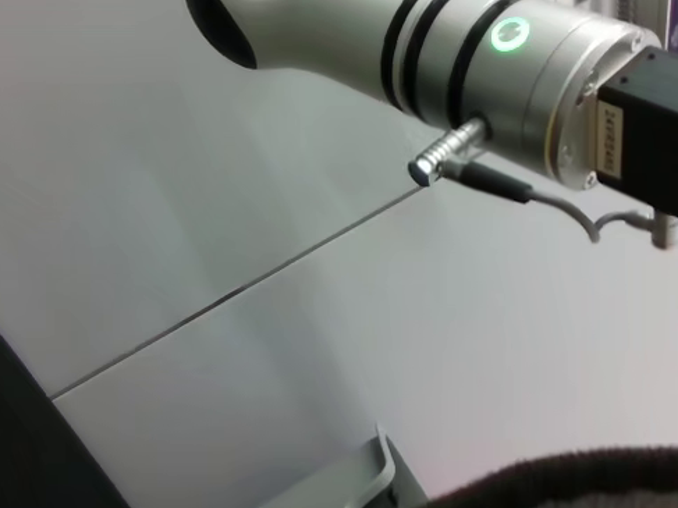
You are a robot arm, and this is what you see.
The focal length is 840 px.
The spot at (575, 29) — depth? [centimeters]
25.5 centimeters
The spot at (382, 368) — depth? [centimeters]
55.4 centimeters
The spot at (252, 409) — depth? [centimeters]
55.0 centimeters
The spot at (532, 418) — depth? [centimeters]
58.0 centimeters
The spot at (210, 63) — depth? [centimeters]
48.5 centimeters
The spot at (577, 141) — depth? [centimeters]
25.7 centimeters
